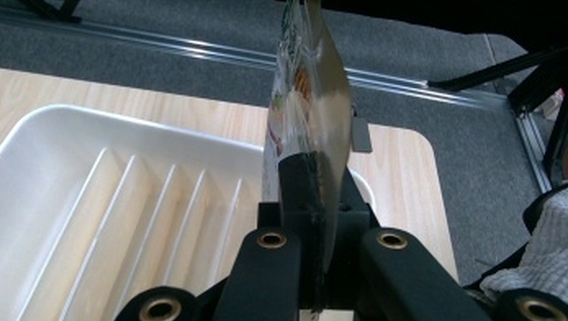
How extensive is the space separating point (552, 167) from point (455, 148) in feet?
1.116

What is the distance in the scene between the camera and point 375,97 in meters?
1.321

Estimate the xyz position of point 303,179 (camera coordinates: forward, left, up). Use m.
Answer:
(0.097, -0.005, -0.005)

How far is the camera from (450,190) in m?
1.172

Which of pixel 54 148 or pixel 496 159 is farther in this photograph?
pixel 496 159

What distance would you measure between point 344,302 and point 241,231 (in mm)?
221

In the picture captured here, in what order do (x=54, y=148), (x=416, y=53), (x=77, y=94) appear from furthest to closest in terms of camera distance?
1. (x=416, y=53)
2. (x=77, y=94)
3. (x=54, y=148)

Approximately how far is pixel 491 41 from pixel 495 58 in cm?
11.2

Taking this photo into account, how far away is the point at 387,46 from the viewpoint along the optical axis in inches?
58.81

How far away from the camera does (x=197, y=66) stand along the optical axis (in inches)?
50.10

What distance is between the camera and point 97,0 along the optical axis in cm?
134.7

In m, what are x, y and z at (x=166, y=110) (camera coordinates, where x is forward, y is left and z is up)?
(0.350, 0.117, 0.050)

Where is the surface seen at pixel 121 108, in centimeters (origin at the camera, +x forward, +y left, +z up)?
(34.3, 15.8, 5.0)

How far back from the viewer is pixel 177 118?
0.348m

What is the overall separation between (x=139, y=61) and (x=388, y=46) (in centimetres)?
98.9

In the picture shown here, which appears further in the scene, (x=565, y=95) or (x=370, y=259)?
(x=565, y=95)

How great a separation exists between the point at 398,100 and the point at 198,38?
2.586 ft

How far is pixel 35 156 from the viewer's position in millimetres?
234

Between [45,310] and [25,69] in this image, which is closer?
[45,310]

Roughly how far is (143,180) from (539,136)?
1.520 meters

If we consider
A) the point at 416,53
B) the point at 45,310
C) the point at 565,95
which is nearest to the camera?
the point at 45,310

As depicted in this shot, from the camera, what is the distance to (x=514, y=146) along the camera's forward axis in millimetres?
1322

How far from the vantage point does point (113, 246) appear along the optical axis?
24.3cm
